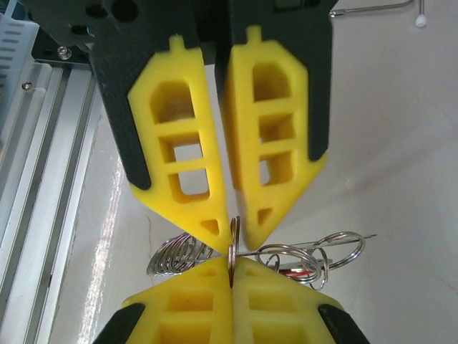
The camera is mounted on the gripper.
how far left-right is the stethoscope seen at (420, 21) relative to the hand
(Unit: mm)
231 mm right.
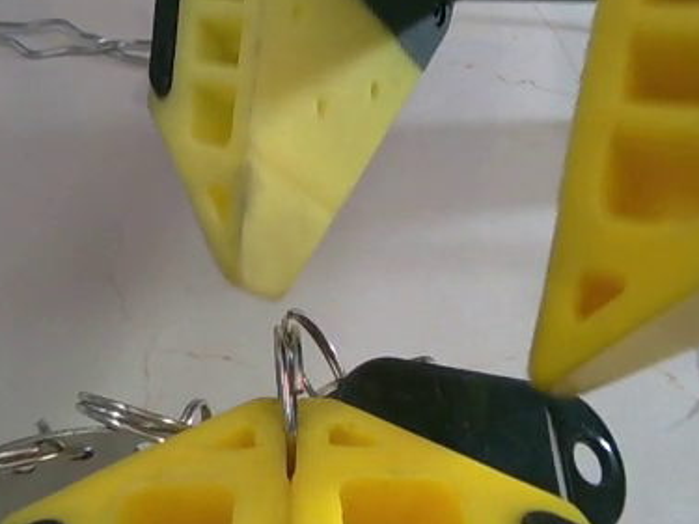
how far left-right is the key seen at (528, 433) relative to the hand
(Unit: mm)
33 mm right.
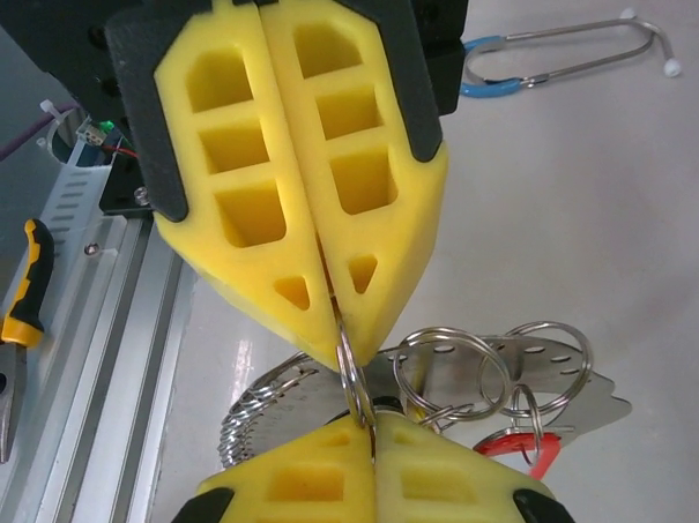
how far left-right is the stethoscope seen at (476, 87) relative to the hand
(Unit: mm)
82 mm right.
